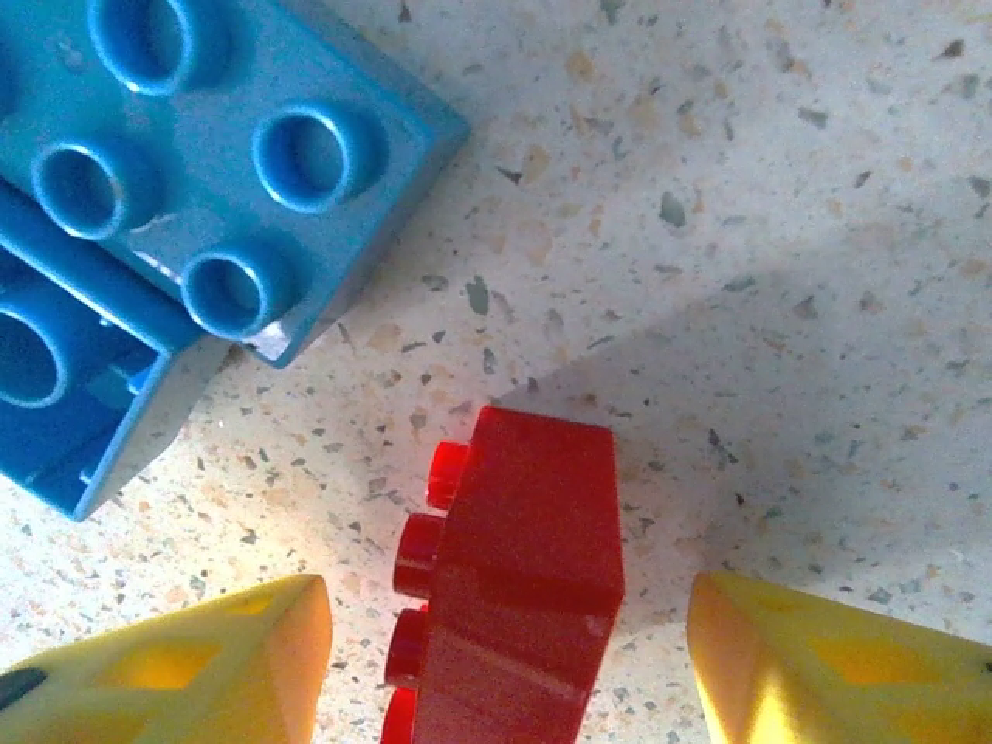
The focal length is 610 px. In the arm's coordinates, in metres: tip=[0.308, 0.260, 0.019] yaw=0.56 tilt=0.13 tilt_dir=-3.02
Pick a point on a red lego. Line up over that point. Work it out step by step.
Red lego: pixel (520, 582)
Spot straight below the gripper: (507, 603)
Offset right in the image ≈ 0.004 m
Offset up in the image ≈ 0.026 m
Image right, in the arm's axes = (cos(yaw), sin(yaw)) = (cos(0.56), sin(0.56)) = (0.847, 0.531)
Image up, in the arm's axes = (-sin(yaw), cos(yaw)) = (-0.531, 0.847)
Move = offset right * image right + offset up * image up = 0.004 * (0.847, 0.531) + 0.026 * (-0.531, 0.847) = (-0.010, 0.024) m
New position = tip + move = (0.308, 0.260) + (-0.010, 0.024) = (0.298, 0.284) m
Length of the move = sqrt((-0.010)^2 + 0.024^2) = 0.026 m
Lined up before moving (within 0.02 m)? 0.026 >= 0.02, so no
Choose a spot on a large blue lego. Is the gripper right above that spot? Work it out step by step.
Large blue lego: pixel (171, 202)
Spot straight below the gripper: (507, 603)
Offset right in the image ≈ -0.031 m
Offset up in the image ≈ 0.062 m
Image right, in the arm's axes = (cos(yaw), sin(yaw)) = (cos(0.56), sin(0.56)) = (0.847, 0.531)
Image up, in the arm's axes = (-sin(yaw), cos(yaw)) = (-0.531, 0.847)
Move = offset right * image right + offset up * image up = -0.031 * (0.847, 0.531) + 0.062 * (-0.531, 0.847) = (-0.059, 0.036) m
New position = tip + move = (0.308, 0.260) + (-0.059, 0.036) = (0.249, 0.296) m
Length of the move = sqrt((-0.059)^2 + 0.036^2) = 0.069 m
Lined up (within 0.02 m)? 0.069 >= 0.02, so no
